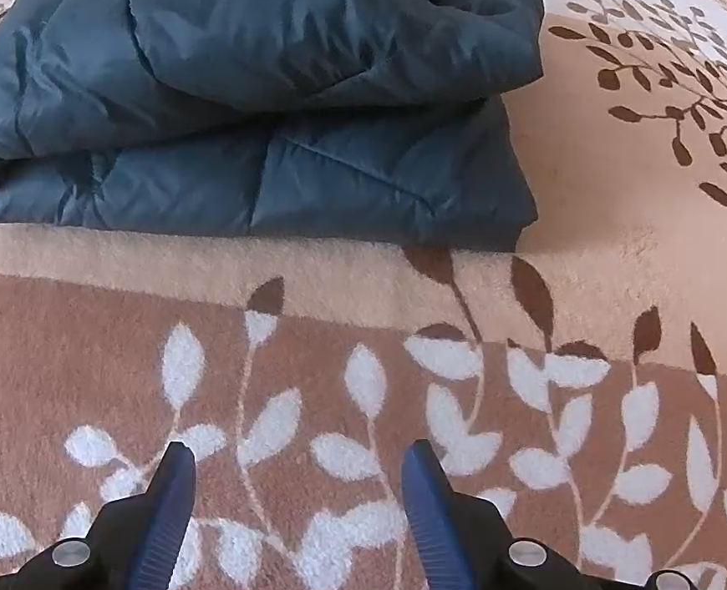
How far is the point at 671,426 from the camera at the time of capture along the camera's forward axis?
18.3 centimetres

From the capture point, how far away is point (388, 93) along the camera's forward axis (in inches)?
6.12

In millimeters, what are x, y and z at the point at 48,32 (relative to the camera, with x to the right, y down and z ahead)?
(-116, -105, 153)

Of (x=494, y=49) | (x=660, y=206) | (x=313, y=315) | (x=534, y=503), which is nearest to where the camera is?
(x=494, y=49)

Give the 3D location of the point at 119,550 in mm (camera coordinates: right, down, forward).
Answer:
(-40, 43, 72)

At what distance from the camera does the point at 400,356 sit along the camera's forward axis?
19.4 cm

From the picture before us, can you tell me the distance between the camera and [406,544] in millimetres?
160

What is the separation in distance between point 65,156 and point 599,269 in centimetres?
24.5

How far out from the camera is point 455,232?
19.9 centimetres

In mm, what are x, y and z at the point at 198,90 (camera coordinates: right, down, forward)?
(-53, -69, 156)

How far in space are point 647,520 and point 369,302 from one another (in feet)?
0.467

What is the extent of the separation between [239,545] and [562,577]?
121mm

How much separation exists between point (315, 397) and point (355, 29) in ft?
0.410

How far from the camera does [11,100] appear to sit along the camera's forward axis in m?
0.159

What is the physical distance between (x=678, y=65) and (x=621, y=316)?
0.297 m

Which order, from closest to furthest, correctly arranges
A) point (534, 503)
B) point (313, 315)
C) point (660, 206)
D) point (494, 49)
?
1. point (494, 49)
2. point (534, 503)
3. point (313, 315)
4. point (660, 206)

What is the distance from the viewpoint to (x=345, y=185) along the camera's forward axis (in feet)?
0.629

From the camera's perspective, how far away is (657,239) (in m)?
0.235

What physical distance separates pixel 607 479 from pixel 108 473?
0.189m

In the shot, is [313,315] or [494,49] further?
[313,315]

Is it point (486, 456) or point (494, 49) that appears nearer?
point (494, 49)

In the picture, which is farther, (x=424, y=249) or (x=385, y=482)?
(x=424, y=249)

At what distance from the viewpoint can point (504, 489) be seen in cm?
17.0
